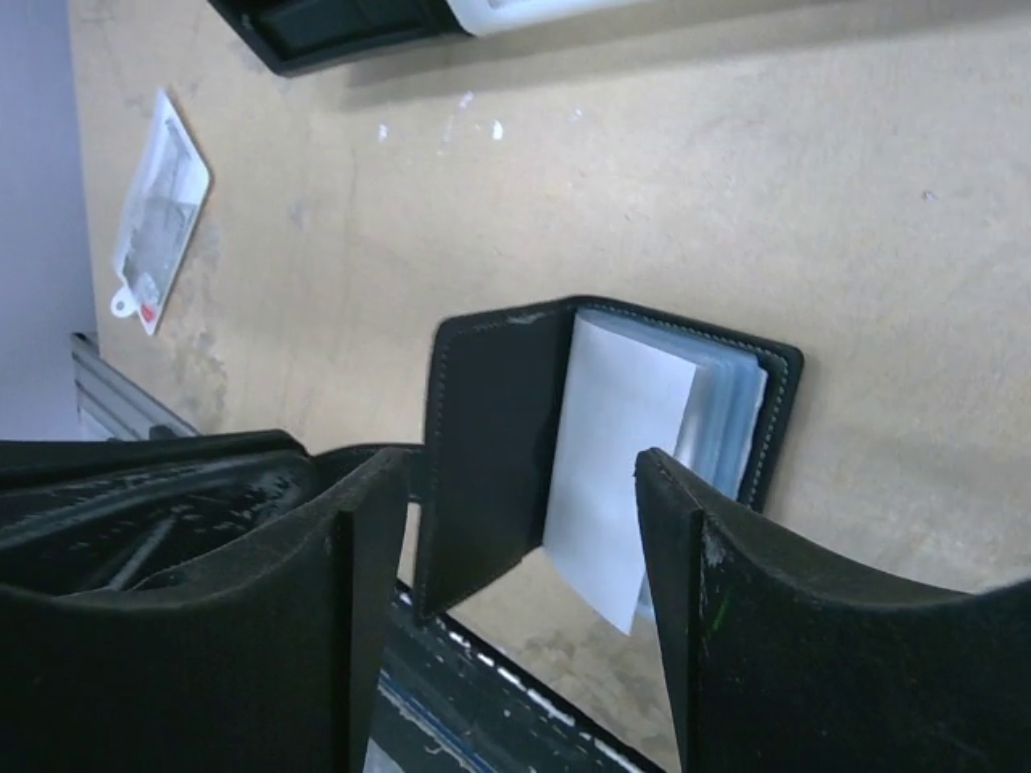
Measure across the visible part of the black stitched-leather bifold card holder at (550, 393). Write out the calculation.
Real span ≈ 10.8 cm
Opposite edges: (599, 611), (619, 301)
Span in pixels = √((619 − 599)² + (611 − 301)²) = 311 px
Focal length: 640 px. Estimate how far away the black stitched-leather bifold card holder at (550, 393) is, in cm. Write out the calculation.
Distance from the camera = focal length × real span ÷ span in pixels = 640 × 10.8 ÷ 311 = 22.2 cm
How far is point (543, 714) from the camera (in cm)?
28.6
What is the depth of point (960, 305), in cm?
16.2
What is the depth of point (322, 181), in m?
0.325
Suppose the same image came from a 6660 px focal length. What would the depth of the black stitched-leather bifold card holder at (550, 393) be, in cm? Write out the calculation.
Distance from the camera = focal length × real span ÷ span in pixels = 6660 × 10.8 ÷ 311 = 231.3 cm
